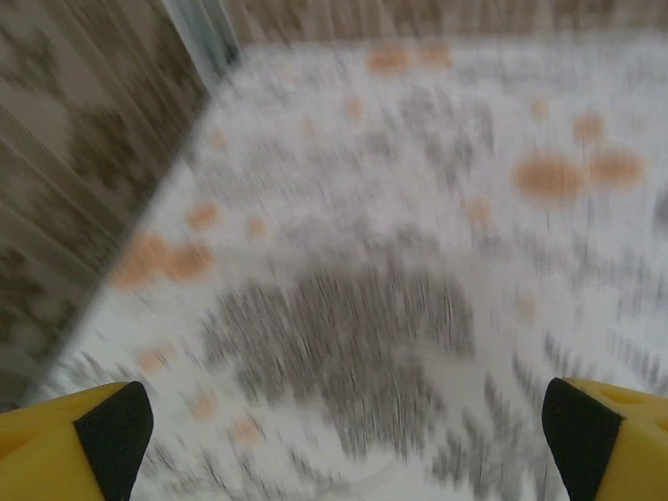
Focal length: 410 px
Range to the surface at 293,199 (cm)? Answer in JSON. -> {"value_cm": 28.7}
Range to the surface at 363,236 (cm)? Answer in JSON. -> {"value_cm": 26.0}
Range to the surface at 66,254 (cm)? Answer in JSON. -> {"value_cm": 31.5}
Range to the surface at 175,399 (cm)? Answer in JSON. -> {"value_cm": 22.2}
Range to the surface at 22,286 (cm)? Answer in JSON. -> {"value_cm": 28.6}
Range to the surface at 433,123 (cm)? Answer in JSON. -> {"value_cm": 30.4}
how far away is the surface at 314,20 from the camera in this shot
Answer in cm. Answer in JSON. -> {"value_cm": 40.9}
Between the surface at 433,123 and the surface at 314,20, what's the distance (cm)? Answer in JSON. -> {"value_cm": 19.8}
